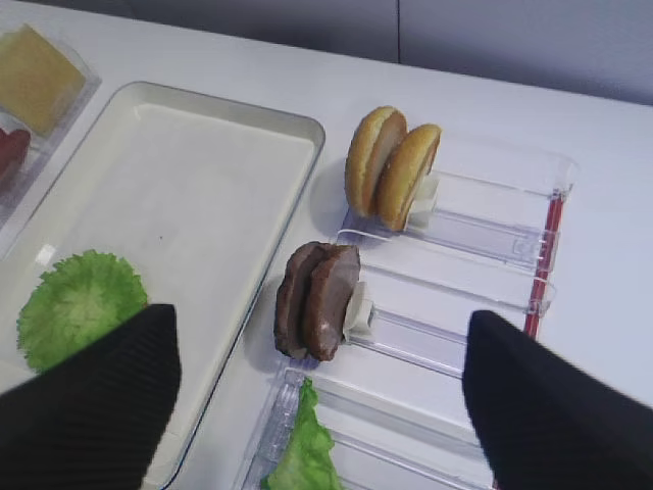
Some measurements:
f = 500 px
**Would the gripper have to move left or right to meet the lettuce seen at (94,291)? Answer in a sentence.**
For alignment with the lettuce seen at (94,291), the direction of travel is left.

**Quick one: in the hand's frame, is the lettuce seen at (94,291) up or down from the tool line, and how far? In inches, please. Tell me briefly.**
Move 5.8in down.

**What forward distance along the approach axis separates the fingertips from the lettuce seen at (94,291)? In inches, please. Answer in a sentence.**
Depth-wise, along the approach, the lettuce seen at (94,291) lies in front of the fingers by 11.5in.

